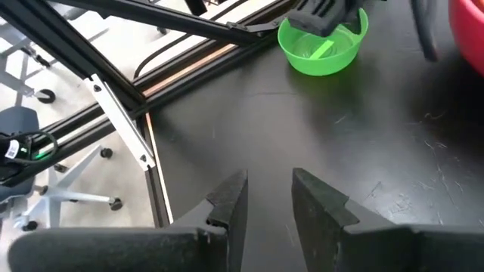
What two moves in the plane perpendicular to the gripper's axis would put the TCP in line with the red bowl located at (466, 13) in m? Answer in JSON. Positive means right and up.
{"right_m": 0.201, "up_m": 0.084}
How far off are the gripper fingertips from the green bowl located at (311, 50) in m? Answer in JSON.
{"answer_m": 0.357}
Project the fingertip-to-red bowl located at (466, 13) vector onto the approach axis: how long is it in m? Answer in JSON.
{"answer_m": 0.163}
